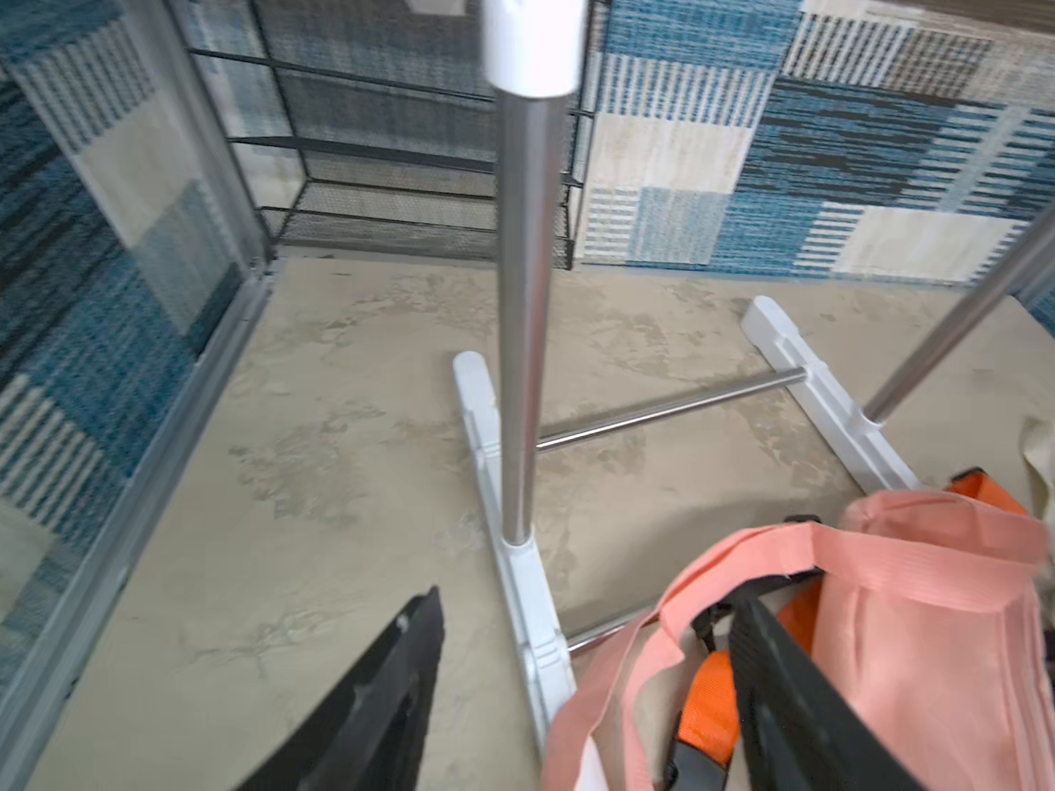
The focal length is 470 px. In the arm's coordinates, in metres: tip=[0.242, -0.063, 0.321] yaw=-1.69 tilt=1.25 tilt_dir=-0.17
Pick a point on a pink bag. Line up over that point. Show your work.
Pink bag: at (922, 642)
Spot straight below the gripper: (518, 786)
Offset right in the image ~ 0.258 m
Offset up in the image ~ 0.064 m
Image right, in the arm's axes = (cos(yaw), sin(yaw)) = (cos(-1.69), sin(-1.69)) = (-0.119, -0.993)
Image up, in the arm's axes = (-sin(yaw), cos(yaw)) = (0.993, -0.119)
Move = offset right * image right + offset up * image up = 0.258 * (-0.119, -0.993) + 0.064 * (0.993, -0.119) = (0.033, -0.264) m
Target = tip + move = (0.242, -0.063) + (0.033, -0.264) = (0.275, -0.327) m
Length of the move = sqrt(0.033**2 + (-0.264)**2) = 0.266 m
Already lined up (within 0.02 m)? 0.266 >= 0.02, so no
